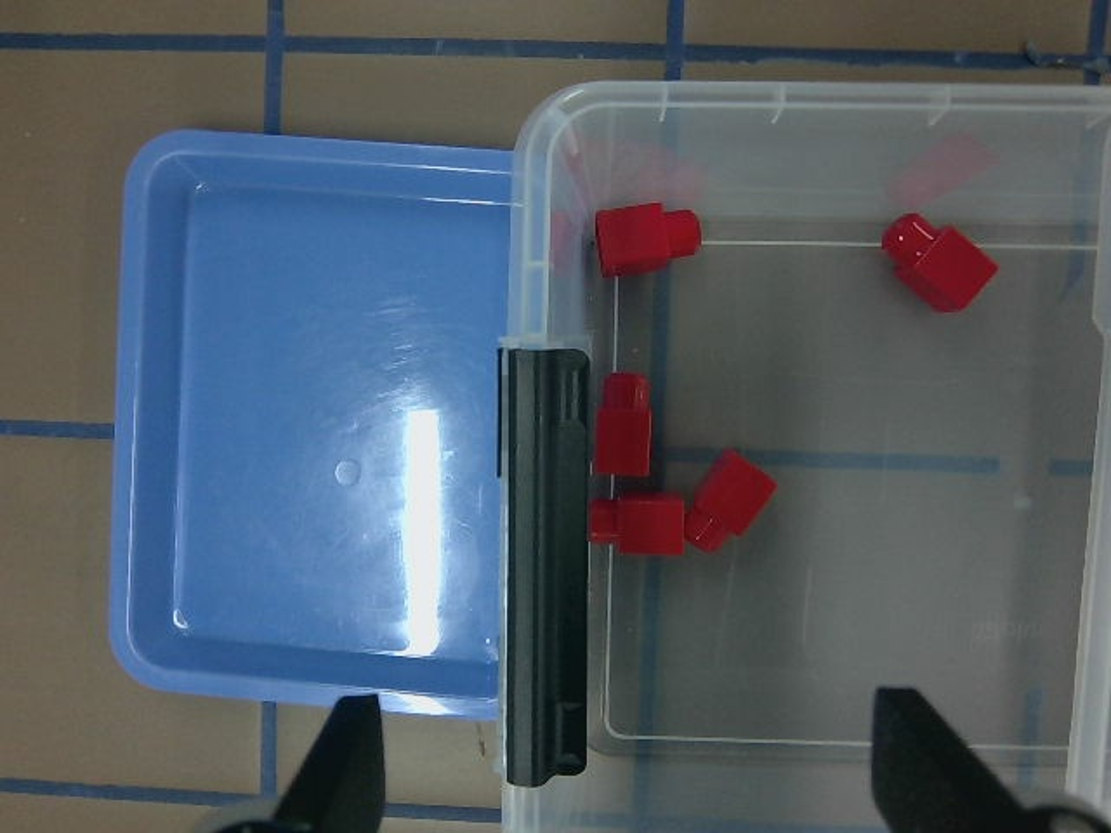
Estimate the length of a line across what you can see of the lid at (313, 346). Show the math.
Actual span ≈ 32.2 cm
Opposite edges: (301, 699), (321, 140)
Span in pixels = √((321 - 301)² + (699 - 140)²) = 559 px
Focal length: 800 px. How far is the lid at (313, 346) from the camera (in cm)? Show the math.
Distance from the camera = focal length · actual span / span in pixels = 800 · 32.2 / 559 = 46.1 cm
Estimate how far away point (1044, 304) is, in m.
0.466
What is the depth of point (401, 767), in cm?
50.4
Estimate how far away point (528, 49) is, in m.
0.469
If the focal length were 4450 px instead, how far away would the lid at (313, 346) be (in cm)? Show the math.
Distance from the camera = focal length · actual span / span in pixels = 4450 · 32.2 / 559 = 256.3 cm
